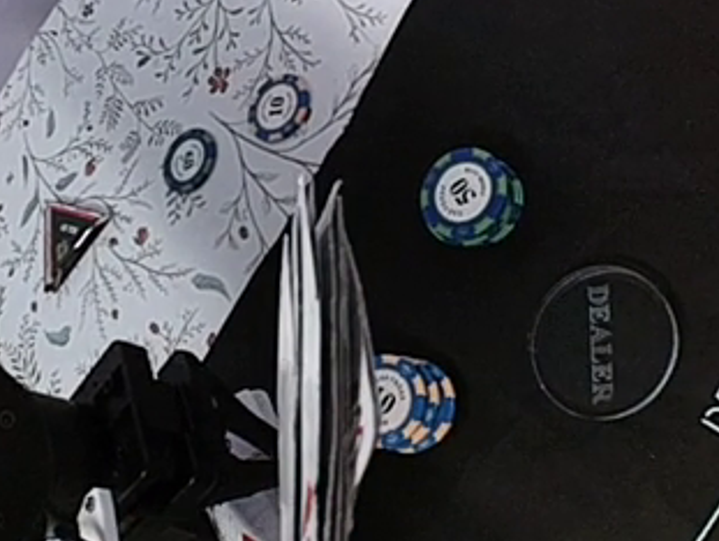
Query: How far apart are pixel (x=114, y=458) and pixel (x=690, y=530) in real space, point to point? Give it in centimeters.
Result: About 21.2 centimeters apart.
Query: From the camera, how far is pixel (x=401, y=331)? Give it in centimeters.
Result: Depth: 35.2 centimeters.
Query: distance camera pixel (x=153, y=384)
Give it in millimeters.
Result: It's about 288 millimeters away.
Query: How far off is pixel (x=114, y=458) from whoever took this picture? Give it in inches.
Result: Somewhere near 10.7 inches.
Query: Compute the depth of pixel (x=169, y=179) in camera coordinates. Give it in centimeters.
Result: Close to 45.6 centimeters.
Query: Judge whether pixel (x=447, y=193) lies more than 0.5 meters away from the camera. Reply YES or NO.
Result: NO
